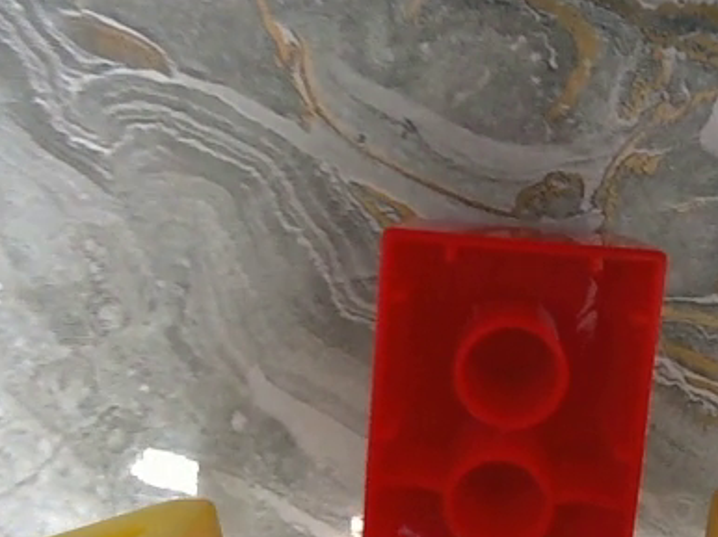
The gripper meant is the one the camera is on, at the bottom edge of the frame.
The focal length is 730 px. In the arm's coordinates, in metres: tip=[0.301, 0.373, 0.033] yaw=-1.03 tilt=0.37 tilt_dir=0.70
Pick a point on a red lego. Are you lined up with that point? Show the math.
Red lego: at (514, 335)
Spot straight below the gripper: (464, 528)
Gap right in the image ~ 0.007 m
Gap up in the image ~ 0.026 m
Image right, in the arm's axes = (cos(yaw), sin(yaw)) = (cos(-1.03), sin(-1.03)) = (0.515, -0.857)
Image up, in the arm's axes = (-sin(yaw), cos(yaw)) = (0.857, 0.515)
Move = gap right * image right + gap up * image up = 0.007 * (0.515, -0.857) + 0.026 * (0.857, 0.515) = (0.026, 0.007) m
Target = tip + move = (0.301, 0.373) + (0.026, 0.007) = (0.327, 0.380) m
Distance to move = sqrt(0.026**2 + 0.007**2) = 0.027 m
Lined up (within 0.02 m)? 0.027 >= 0.02, so no
